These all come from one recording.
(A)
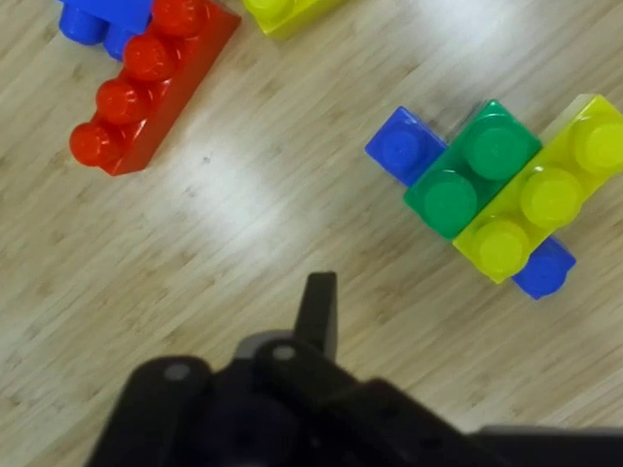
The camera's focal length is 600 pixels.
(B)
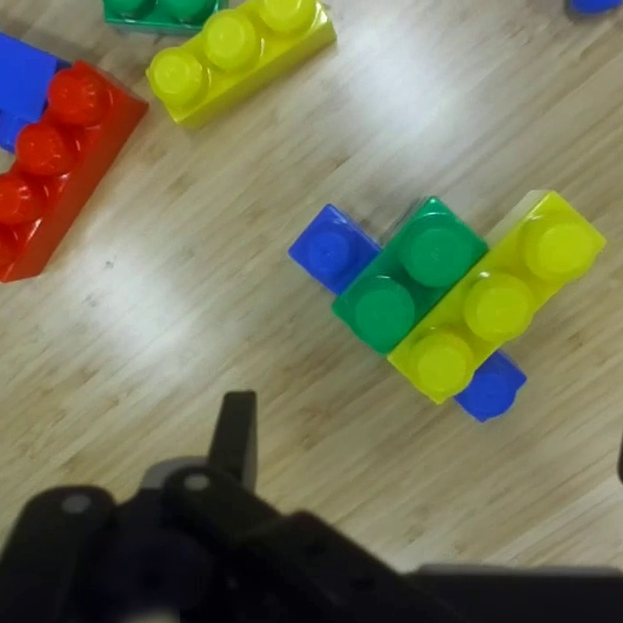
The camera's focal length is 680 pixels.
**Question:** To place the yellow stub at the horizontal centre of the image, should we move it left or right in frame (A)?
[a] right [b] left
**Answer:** [b]

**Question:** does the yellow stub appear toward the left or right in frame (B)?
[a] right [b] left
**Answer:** [a]

